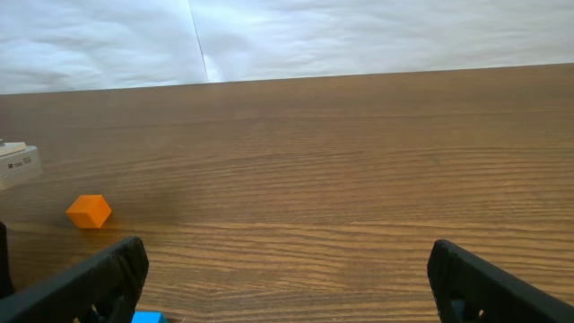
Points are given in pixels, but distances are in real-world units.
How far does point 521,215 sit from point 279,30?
47.2 centimetres

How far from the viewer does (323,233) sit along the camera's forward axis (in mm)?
288

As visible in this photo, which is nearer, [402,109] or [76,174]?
[76,174]

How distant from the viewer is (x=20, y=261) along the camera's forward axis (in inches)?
11.51

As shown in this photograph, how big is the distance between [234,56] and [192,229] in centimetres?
40.2

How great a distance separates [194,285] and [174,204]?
11.5 centimetres

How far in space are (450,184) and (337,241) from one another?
151 mm

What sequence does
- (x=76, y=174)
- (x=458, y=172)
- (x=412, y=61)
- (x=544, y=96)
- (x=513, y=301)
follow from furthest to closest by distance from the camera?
1. (x=412, y=61)
2. (x=544, y=96)
3. (x=76, y=174)
4. (x=458, y=172)
5. (x=513, y=301)

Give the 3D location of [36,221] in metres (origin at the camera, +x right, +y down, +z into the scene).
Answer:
(-0.289, 0.066, 0.338)

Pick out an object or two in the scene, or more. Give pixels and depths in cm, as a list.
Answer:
- small orange cube (88, 211): 30.8 cm

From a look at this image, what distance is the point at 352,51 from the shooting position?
56.7 cm

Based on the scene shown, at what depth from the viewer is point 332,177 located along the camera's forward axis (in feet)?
1.155

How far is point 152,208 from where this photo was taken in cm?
33.7

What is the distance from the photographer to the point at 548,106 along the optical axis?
434 mm

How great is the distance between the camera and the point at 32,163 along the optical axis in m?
0.237

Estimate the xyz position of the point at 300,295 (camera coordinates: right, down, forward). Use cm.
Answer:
(1.2, 10.8, 24.1)

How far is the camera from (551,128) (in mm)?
392

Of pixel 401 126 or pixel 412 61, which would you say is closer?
pixel 401 126
